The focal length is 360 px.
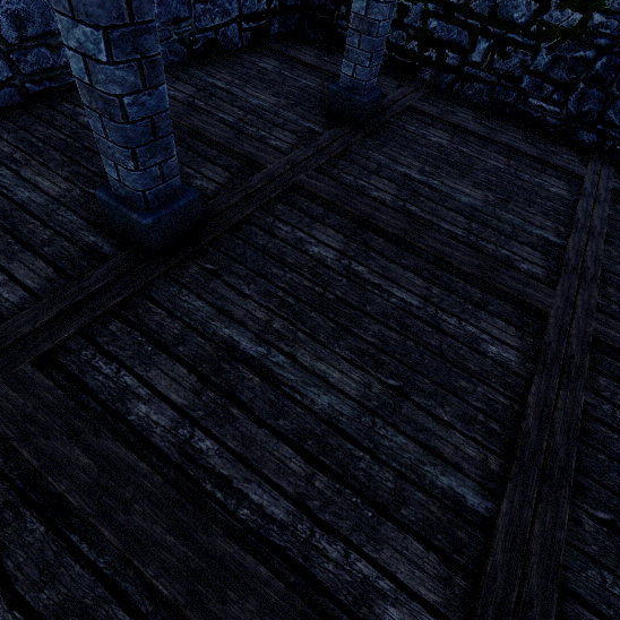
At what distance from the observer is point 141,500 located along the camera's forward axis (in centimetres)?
181

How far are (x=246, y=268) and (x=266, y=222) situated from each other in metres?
0.62

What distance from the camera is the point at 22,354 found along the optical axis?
2.18m

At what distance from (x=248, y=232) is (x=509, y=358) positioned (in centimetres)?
234

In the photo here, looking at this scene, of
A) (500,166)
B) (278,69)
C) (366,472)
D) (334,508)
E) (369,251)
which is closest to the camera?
(334,508)

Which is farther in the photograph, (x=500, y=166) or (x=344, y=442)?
(x=500, y=166)

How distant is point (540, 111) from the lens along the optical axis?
216 inches

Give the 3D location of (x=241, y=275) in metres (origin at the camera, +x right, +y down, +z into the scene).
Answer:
(-0.54, -0.28, 2.84)

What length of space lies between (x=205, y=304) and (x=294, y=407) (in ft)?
3.26

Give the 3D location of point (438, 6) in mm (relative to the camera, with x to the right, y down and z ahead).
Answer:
(2005, -4746, 5487)

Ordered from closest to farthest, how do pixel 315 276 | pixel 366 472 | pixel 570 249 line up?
pixel 366 472 → pixel 315 276 → pixel 570 249

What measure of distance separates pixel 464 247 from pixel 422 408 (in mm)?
1794

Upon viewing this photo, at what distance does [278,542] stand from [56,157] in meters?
3.77

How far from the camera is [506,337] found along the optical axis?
9.24 feet

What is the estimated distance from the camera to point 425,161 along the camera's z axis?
444cm

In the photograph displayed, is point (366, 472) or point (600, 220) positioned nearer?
point (366, 472)

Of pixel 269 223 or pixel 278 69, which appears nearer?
pixel 269 223

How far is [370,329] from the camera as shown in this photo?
2.68 meters

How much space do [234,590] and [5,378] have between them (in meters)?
1.68

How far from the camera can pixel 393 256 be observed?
3.23 m

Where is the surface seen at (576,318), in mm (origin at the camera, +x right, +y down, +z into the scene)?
(2248, 67, 3013)

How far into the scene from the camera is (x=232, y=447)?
2047 mm

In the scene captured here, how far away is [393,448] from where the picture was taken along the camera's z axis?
216 centimetres
